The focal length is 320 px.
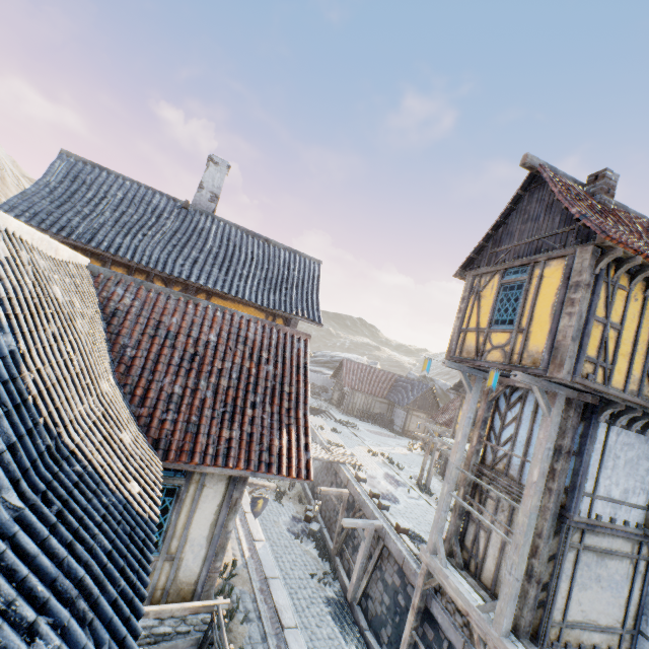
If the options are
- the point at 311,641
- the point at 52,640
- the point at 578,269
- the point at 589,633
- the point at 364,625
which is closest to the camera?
the point at 52,640

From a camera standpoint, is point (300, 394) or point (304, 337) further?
point (304, 337)

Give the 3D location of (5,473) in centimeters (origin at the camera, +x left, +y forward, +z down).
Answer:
(216, 220, 101)

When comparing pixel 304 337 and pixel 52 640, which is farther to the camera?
pixel 304 337

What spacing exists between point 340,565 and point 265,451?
1152 centimetres

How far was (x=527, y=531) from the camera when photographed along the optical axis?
7531 mm

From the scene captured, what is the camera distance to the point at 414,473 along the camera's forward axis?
862 inches

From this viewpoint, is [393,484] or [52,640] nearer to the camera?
[52,640]

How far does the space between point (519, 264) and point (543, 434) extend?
4422 mm

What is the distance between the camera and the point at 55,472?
273 centimetres

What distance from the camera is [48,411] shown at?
3.13 meters

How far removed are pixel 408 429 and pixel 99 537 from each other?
113 feet

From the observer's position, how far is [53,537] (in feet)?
7.29

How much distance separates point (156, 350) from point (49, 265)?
101 inches

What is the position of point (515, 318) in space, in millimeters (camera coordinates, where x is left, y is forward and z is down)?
(-4993, 8477, -146)

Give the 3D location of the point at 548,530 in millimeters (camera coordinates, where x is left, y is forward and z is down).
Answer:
(-5294, 7684, 4886)

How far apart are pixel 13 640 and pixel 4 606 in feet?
0.60

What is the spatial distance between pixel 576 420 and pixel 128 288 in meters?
11.1

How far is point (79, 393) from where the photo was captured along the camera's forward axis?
13.3 feet

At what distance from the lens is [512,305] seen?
871 cm

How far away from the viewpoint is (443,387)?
53.0 meters

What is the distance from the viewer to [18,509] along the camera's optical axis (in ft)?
6.93

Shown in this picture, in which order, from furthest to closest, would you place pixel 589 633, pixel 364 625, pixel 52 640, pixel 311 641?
1. pixel 364 625
2. pixel 311 641
3. pixel 589 633
4. pixel 52 640
